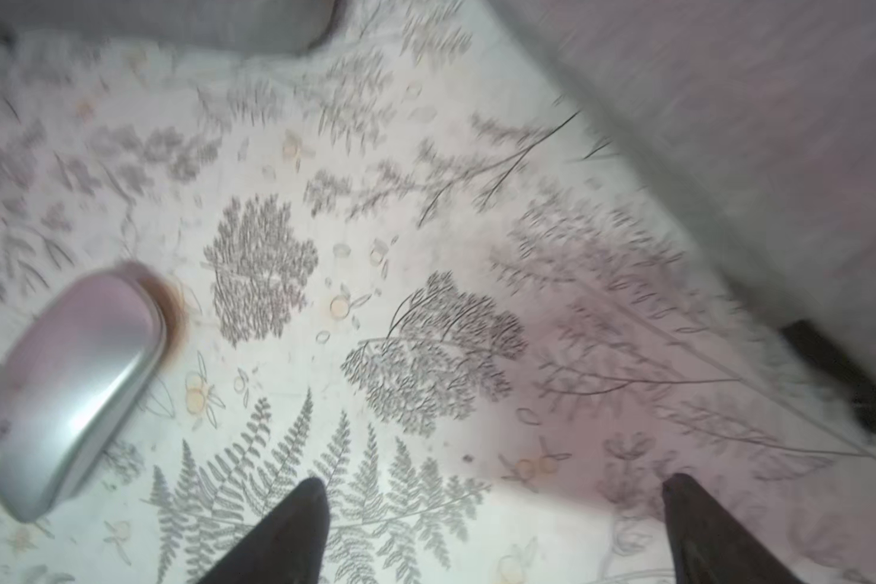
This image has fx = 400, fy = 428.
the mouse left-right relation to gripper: Left
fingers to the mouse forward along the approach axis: 7 cm
